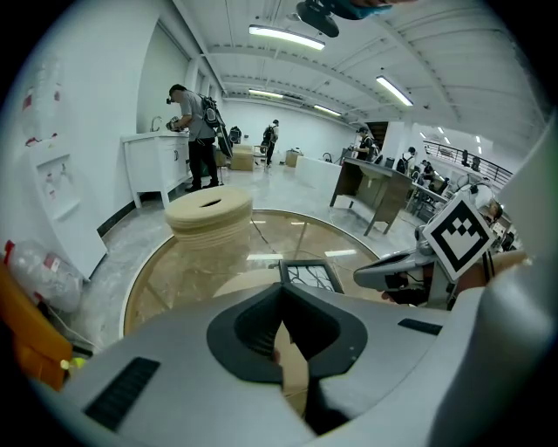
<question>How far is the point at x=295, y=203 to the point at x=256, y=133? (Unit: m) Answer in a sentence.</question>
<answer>I get 4.45 meters.</answer>
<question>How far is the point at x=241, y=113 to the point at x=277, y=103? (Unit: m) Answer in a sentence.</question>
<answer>I get 1.42 meters.</answer>
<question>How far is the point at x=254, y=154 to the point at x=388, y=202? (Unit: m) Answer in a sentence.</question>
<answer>I get 3.29 meters.</answer>
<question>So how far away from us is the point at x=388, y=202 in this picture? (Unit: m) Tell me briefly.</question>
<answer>Roughly 1.16 meters from the viewpoint.</answer>
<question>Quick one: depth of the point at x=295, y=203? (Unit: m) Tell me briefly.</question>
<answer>1.83 meters or so.</answer>
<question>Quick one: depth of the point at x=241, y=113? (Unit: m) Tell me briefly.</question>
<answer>4.14 meters from the camera.</answer>
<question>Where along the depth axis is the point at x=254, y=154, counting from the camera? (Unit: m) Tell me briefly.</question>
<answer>Roughly 3.34 meters from the viewpoint.</answer>
